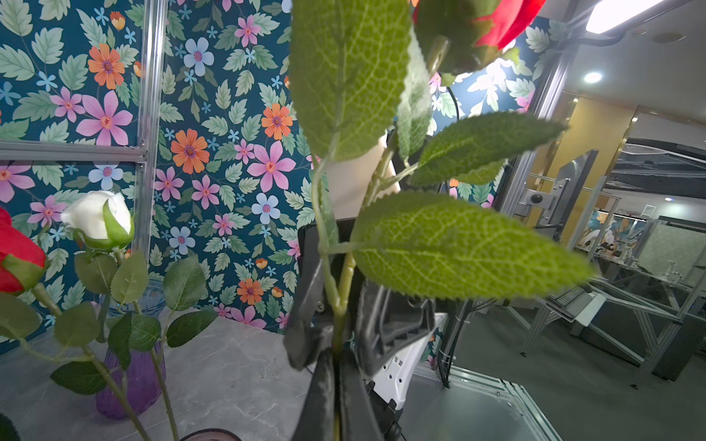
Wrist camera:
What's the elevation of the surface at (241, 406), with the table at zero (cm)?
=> 0.0 cm
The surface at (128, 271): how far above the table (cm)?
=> 37.5 cm
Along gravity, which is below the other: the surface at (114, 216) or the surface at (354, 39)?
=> the surface at (114, 216)
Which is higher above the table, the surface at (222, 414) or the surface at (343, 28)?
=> the surface at (343, 28)
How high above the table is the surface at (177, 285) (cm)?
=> 35.1 cm
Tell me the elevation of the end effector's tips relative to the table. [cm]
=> 45.7 cm
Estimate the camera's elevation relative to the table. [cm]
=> 52.4 cm
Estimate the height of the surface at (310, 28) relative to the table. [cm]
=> 55.4 cm
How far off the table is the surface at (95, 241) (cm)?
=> 40.0 cm
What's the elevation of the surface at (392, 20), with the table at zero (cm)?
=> 55.8 cm
